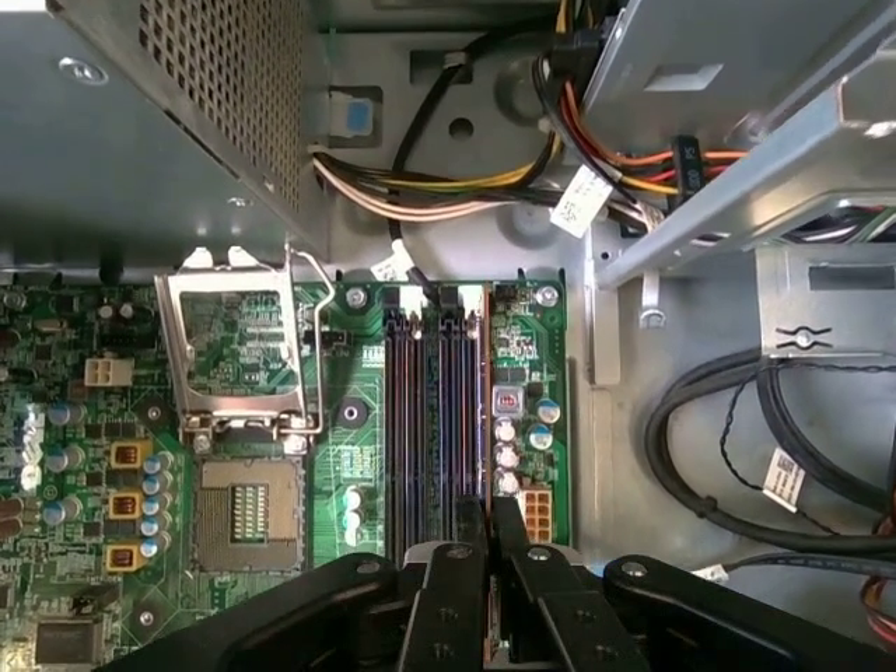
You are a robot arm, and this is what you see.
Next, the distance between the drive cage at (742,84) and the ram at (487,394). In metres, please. 0.125 meters
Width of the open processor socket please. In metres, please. 0.040 meters
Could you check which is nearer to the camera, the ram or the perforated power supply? the perforated power supply
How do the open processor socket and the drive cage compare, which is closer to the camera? the drive cage
